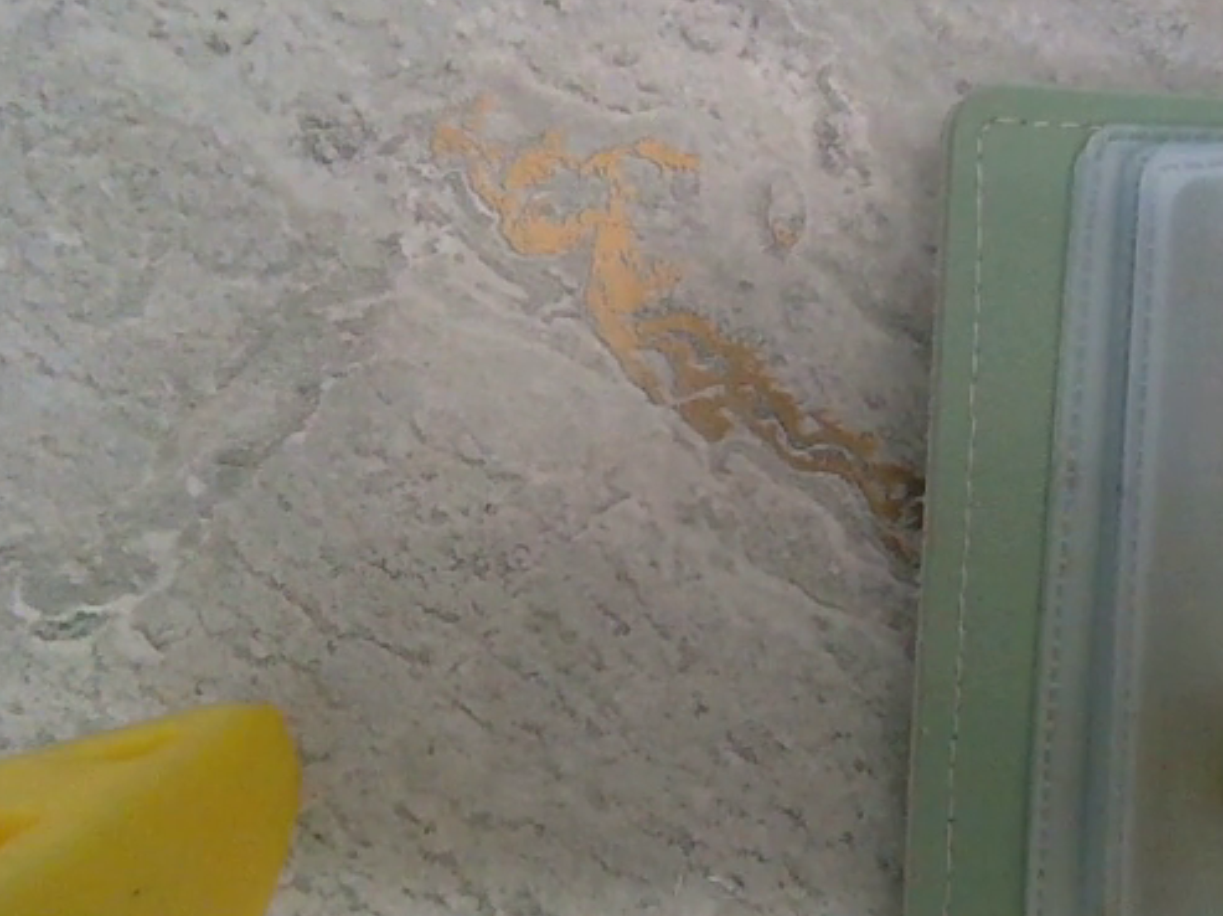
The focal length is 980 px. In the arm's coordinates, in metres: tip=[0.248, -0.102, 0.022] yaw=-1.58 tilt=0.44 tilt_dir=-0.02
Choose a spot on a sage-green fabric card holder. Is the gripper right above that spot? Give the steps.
Sage-green fabric card holder: at (978, 889)
Where the gripper would land: (764, 724)
Gap right in the image ≈ 0.022 m
Gap up in the image ≈ -0.018 m
Image right, in the arm's axes = (cos(yaw), sin(yaw)) = (cos(-1.58), sin(-1.58)) = (-0.009, -1.000)
Image up, in the arm's axes = (-sin(yaw), cos(yaw)) = (1.000, -0.009)
Move = gap right × image right + gap up × image up = 0.022 × (-0.009, -1.000) + (-0.018) × (1.000, -0.009) = (-0.018, -0.022) m
Target = tip + move = (0.248, -0.102) + (-0.018, -0.022) = (0.230, -0.124) m
Length of the move = √((-0.018)² + (-0.022)²) = 0.028 m
Lined up (within 0.02 m)? 0.028 ≥ 0.02, so no
